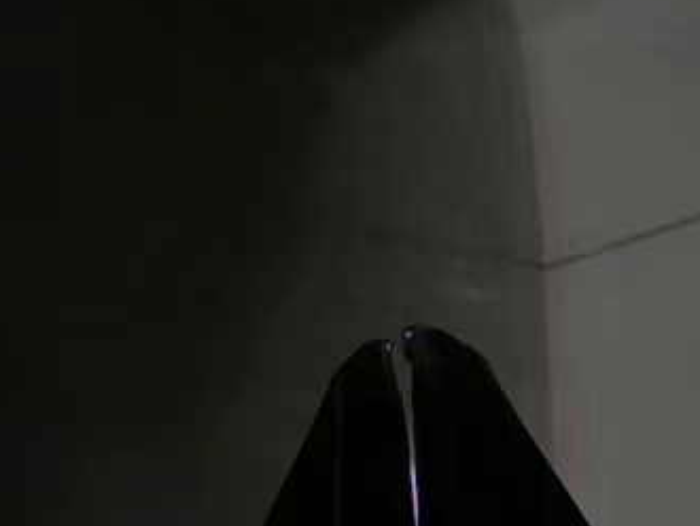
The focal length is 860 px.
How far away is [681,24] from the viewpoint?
79.9 centimetres

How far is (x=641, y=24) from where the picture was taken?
81.0 cm

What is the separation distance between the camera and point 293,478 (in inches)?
3.19

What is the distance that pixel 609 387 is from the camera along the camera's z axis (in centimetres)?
72.2

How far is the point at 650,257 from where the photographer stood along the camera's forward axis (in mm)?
748

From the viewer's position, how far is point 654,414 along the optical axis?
70.0 cm

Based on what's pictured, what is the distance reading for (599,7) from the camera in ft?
2.696

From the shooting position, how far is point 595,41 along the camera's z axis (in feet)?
2.681

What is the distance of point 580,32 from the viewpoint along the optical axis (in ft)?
2.698
